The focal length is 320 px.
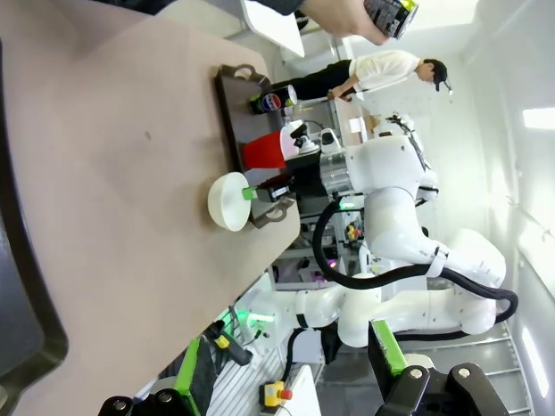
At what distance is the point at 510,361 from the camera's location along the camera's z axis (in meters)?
2.690

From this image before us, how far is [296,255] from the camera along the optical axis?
2.788 meters

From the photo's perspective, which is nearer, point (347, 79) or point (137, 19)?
point (137, 19)

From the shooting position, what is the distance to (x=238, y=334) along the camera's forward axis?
35.67 inches

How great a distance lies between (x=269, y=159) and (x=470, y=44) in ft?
14.170

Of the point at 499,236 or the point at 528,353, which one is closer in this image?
the point at 528,353

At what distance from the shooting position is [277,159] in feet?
2.344

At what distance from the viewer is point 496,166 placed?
3.506 meters

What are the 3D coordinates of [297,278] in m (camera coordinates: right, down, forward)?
(0.198, 0.690, 3.125)

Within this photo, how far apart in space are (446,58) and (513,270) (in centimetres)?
291.6

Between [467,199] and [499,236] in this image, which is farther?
[467,199]

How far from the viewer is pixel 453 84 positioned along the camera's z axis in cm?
372.6

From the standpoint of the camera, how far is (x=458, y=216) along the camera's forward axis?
4043 millimetres

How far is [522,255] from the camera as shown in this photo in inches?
118.14

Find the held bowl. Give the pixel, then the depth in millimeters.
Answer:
[229,200], 606 millimeters

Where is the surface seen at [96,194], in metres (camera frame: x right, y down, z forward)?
(-0.240, -0.019, 0.386)

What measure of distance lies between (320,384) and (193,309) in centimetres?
327.6

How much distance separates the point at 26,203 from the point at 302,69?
3.644 meters
